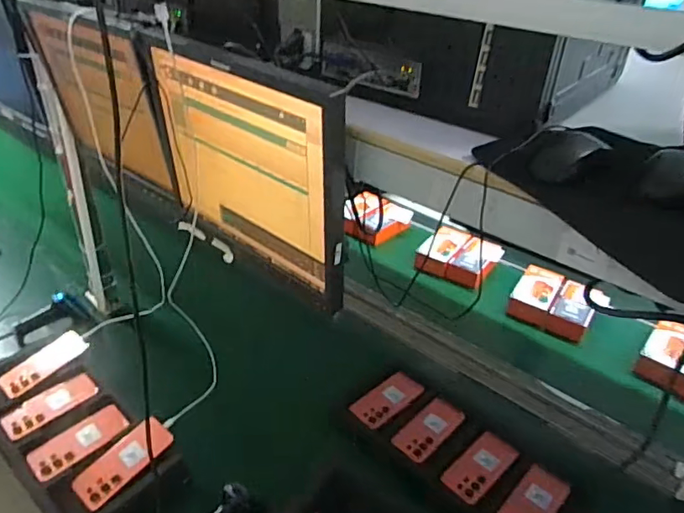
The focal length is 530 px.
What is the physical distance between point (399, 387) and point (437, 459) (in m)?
0.19

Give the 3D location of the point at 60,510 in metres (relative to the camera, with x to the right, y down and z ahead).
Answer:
(-0.486, 0.438, 0.905)

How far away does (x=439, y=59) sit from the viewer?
641 millimetres

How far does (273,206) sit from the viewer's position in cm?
74.3

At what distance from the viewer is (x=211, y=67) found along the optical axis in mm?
672

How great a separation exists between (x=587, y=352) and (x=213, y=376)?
989 millimetres

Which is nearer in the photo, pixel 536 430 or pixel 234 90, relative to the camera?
pixel 234 90

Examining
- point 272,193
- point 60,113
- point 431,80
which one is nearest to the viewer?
point 431,80

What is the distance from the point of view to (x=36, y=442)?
0.99 m

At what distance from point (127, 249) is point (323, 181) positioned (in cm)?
88.0

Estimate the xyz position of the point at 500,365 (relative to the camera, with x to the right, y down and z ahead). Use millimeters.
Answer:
(387, 266, 1296)

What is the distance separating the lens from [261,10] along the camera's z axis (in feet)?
2.66

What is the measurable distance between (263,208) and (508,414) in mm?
791

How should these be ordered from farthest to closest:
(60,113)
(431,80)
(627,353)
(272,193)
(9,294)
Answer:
(9,294) → (627,353) → (60,113) → (272,193) → (431,80)

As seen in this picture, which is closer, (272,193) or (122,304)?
(272,193)

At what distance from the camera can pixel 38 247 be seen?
1468 mm

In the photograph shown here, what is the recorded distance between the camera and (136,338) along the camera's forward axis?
4.035ft

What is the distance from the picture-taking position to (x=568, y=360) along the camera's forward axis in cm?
141.3

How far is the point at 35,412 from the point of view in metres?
1.06

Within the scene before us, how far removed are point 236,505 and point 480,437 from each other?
19.18 inches

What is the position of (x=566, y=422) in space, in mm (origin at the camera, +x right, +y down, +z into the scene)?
(474, 350, 1118)

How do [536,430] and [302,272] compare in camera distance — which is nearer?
[302,272]

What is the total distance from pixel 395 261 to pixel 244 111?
41.11 inches
